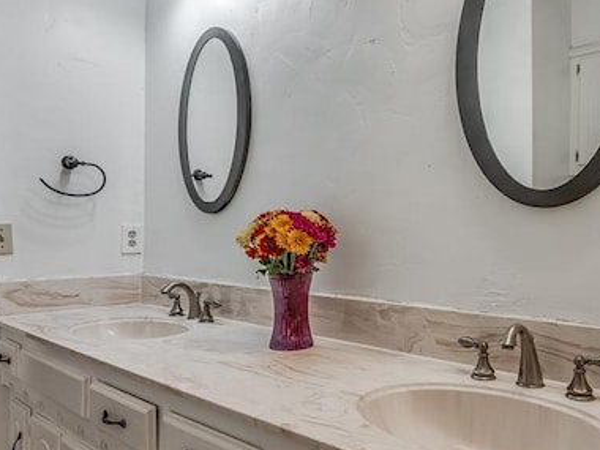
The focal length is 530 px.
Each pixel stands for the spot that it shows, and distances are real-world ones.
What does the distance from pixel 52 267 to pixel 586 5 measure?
2.02m

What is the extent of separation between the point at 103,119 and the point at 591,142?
1.95 meters

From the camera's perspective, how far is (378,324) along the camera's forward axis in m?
1.39

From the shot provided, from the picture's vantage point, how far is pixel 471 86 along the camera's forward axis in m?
1.21

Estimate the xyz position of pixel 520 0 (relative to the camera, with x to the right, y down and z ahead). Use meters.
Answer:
(0.49, -0.50, 1.14)

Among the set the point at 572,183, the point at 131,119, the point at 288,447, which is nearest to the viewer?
the point at 288,447

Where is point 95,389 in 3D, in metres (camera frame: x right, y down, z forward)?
(-0.51, 0.41, 1.41)

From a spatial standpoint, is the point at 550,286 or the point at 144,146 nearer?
the point at 550,286

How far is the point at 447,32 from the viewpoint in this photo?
1271 millimetres

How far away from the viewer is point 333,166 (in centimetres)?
156

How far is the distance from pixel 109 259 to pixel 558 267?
1846mm

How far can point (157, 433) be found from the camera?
3.88ft

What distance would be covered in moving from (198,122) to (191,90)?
14 cm

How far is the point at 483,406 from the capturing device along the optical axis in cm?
101

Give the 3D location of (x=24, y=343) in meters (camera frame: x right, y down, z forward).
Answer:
(-0.87, 0.38, 1.84)

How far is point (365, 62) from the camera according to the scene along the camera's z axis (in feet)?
4.83

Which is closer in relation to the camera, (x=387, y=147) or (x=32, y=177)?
(x=387, y=147)

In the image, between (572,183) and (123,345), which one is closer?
(572,183)

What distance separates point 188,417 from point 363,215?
27.0 inches

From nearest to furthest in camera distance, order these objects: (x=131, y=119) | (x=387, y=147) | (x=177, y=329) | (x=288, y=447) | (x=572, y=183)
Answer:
1. (x=288, y=447)
2. (x=572, y=183)
3. (x=387, y=147)
4. (x=177, y=329)
5. (x=131, y=119)

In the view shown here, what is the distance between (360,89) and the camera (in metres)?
1.48

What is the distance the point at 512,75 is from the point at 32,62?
5.94 feet

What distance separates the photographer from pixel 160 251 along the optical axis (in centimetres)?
232
